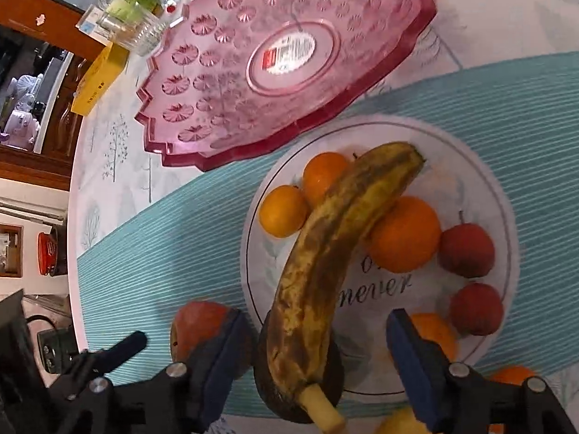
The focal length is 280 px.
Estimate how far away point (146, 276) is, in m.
0.278
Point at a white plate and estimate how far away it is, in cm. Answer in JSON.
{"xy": [453, 181], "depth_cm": 16.8}
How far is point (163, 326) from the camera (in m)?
0.263
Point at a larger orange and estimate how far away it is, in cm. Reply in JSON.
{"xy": [404, 239], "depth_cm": 14.3}
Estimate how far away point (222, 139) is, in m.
0.185
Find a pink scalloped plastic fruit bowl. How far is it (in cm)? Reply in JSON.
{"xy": [291, 33], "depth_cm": 22.7}
